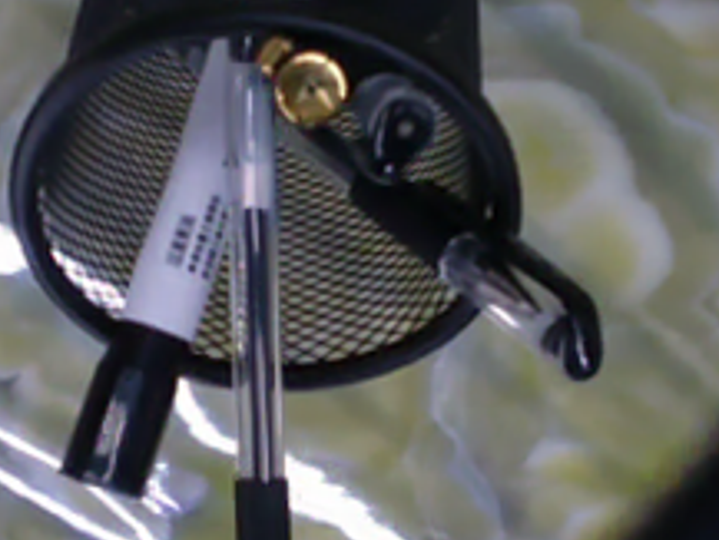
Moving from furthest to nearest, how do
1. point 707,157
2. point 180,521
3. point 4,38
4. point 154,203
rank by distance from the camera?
point 180,521 → point 707,157 → point 4,38 → point 154,203

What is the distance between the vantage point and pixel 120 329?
10.87 inches

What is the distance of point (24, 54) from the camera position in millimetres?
357

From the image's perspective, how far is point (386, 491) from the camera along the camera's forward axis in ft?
1.570

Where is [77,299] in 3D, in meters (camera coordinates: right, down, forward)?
(-0.052, 0.005, 0.275)

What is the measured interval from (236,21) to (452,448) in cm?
25.2

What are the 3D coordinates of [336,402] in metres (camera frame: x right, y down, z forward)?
(-0.007, 0.040, 0.447)

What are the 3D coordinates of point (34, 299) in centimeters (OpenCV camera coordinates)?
(-9.1, 0.8, 41.7)

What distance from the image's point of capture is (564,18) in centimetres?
34.9

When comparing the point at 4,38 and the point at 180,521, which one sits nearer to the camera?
the point at 4,38

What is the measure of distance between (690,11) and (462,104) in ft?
0.406

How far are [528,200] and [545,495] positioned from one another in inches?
5.04

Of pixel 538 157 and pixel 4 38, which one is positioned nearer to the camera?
pixel 4 38

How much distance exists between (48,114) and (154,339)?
49mm

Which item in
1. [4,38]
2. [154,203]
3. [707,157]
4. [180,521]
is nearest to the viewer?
[154,203]

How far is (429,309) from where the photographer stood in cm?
28.7

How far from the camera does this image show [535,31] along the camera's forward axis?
35.2 centimetres

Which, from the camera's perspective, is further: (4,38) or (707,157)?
(707,157)

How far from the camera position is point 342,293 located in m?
0.286

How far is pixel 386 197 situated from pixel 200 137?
35 mm

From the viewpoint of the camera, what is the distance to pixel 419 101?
238 millimetres

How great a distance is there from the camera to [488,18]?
350 millimetres

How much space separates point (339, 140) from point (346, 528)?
10.72 inches
